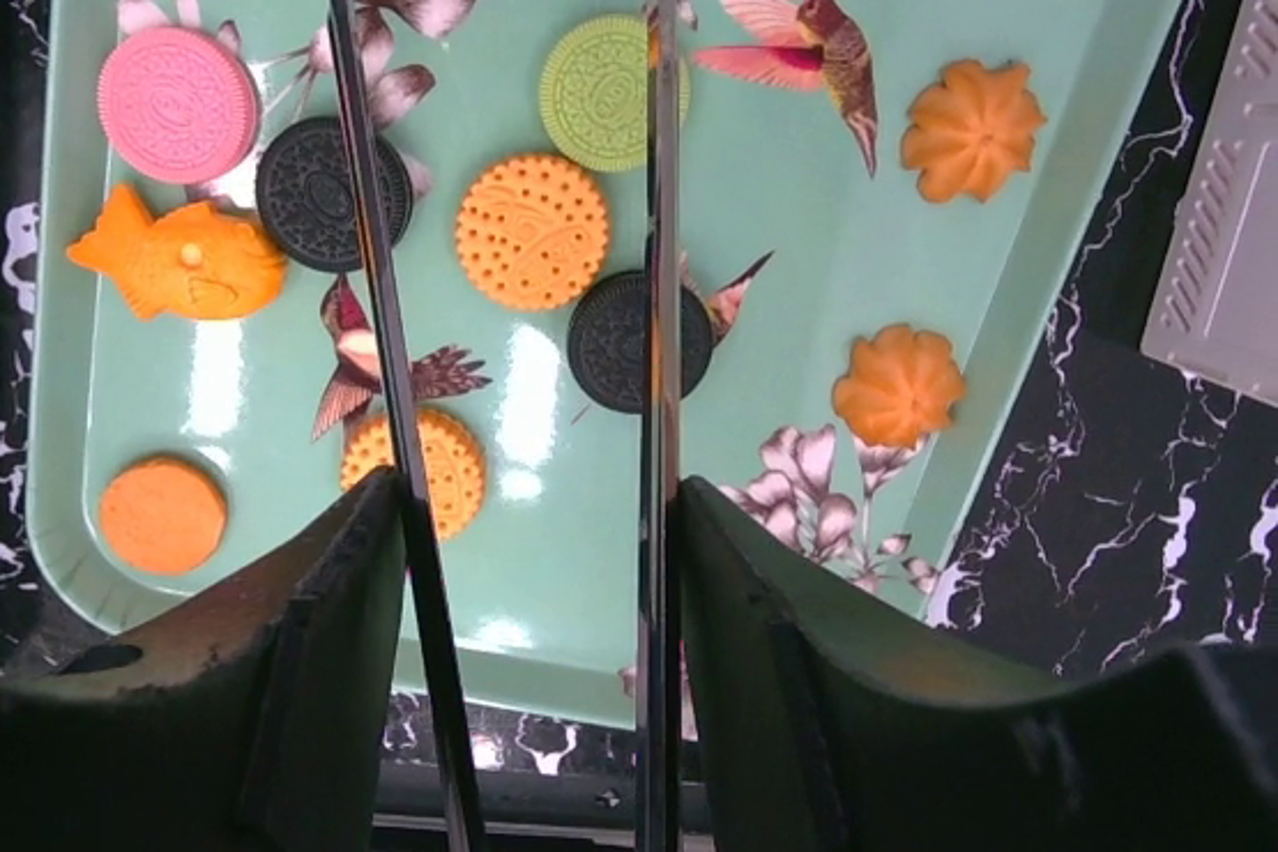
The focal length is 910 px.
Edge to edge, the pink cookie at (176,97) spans 1.8 in.
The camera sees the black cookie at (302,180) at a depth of 10.4 in.
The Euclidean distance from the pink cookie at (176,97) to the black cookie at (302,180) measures 1.7 in.
